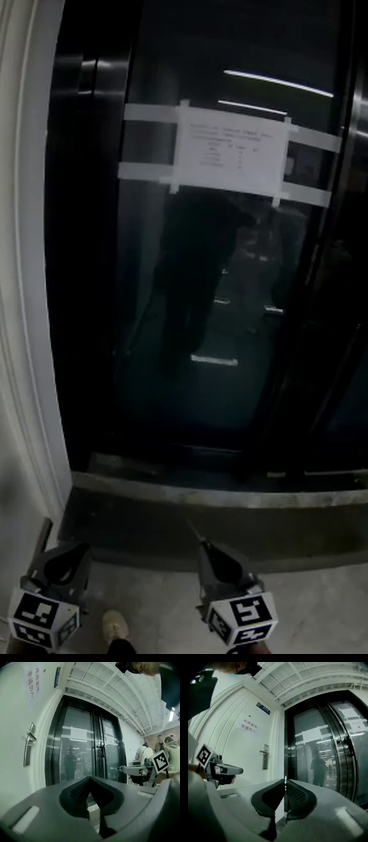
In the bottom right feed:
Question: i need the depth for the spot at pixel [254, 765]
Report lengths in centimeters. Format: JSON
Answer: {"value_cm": 57.4}

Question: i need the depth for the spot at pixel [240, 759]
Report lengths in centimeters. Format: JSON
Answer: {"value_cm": 47.3}

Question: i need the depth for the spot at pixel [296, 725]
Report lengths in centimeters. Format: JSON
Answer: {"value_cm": 102.5}

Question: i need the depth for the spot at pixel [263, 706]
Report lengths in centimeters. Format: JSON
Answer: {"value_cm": 74.3}

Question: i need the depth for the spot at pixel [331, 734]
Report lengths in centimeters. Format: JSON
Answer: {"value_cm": 53.0}

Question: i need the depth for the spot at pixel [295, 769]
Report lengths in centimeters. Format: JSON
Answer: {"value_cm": 84.1}

